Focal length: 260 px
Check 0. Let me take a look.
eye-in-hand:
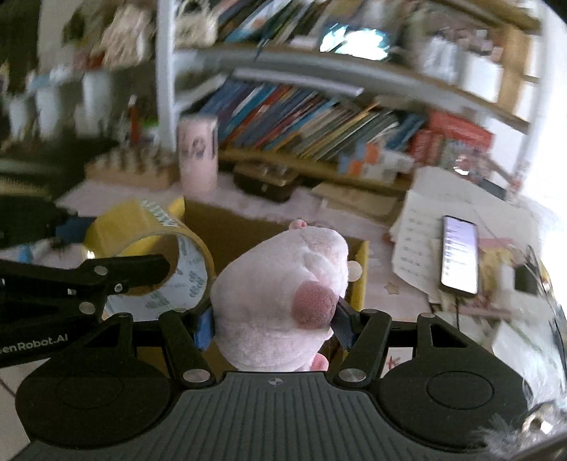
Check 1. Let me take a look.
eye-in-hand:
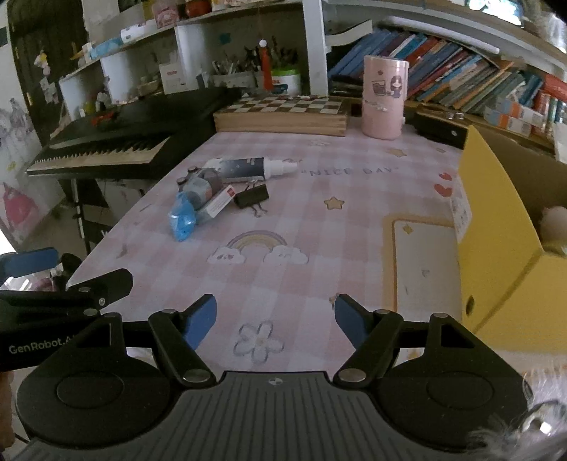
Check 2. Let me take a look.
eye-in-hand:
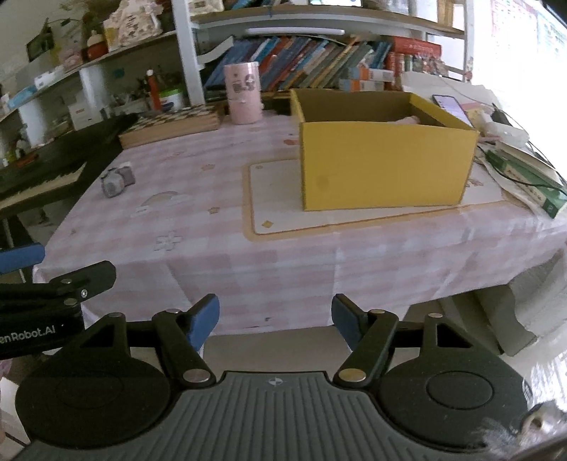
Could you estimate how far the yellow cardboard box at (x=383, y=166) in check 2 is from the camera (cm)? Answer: Approximately 28.7 centimeters.
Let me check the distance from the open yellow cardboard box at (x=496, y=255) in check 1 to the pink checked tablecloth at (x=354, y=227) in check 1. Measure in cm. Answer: About 16.5 centimeters, straight-line.
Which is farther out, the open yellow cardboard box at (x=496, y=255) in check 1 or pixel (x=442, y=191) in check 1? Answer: Probably pixel (x=442, y=191) in check 1.
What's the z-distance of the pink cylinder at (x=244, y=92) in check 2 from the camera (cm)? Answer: 58.3 centimeters from the camera.
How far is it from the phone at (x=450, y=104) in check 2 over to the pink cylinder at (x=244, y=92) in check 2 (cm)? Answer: Around 54.9 centimeters.
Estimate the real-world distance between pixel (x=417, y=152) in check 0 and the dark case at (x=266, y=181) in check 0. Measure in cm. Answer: Somewhere around 39.4 centimeters.
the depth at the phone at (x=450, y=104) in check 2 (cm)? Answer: Close to 53.0 centimeters.
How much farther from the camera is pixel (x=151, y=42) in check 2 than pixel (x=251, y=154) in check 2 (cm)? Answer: by 19.3 centimeters
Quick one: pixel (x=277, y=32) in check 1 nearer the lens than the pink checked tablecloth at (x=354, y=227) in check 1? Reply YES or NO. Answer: NO
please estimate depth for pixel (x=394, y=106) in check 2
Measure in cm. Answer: About 42.1 centimeters.
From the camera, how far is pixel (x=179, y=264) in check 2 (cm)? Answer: Roughly 30.1 centimeters from the viewpoint.
